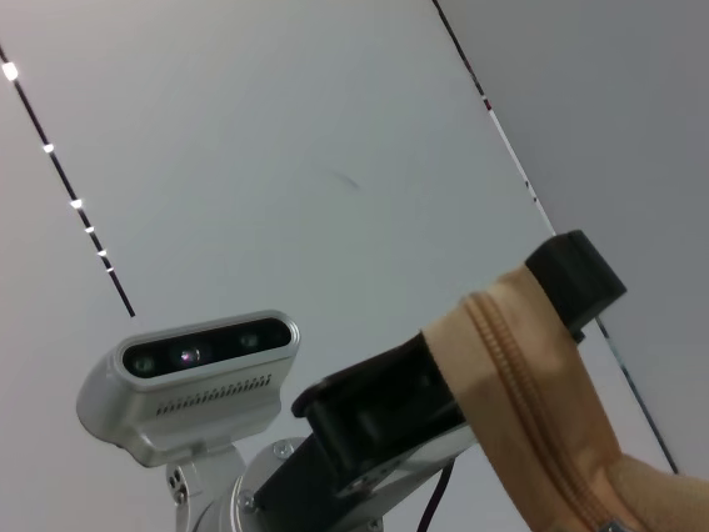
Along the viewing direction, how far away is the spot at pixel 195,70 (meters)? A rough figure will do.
approximately 0.73 meters

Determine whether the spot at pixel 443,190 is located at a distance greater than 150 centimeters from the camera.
no

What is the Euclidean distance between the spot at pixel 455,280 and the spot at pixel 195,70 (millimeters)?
approximately 325 millimeters

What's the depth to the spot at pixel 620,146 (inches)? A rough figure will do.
approximately 27 inches

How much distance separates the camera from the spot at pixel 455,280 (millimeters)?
approximately 758 millimeters

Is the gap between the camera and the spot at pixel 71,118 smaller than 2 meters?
yes

